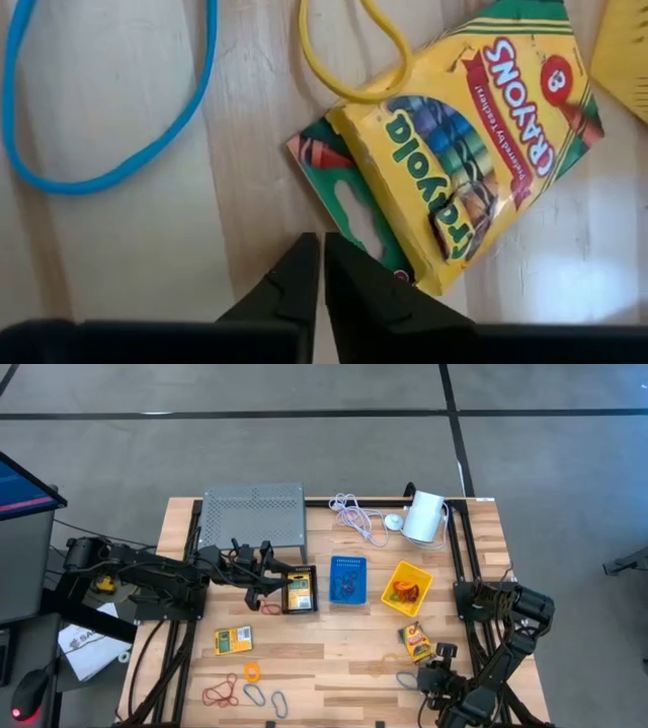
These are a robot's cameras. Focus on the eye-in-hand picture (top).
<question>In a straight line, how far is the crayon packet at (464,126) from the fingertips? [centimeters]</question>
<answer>approx. 5.4 cm</answer>
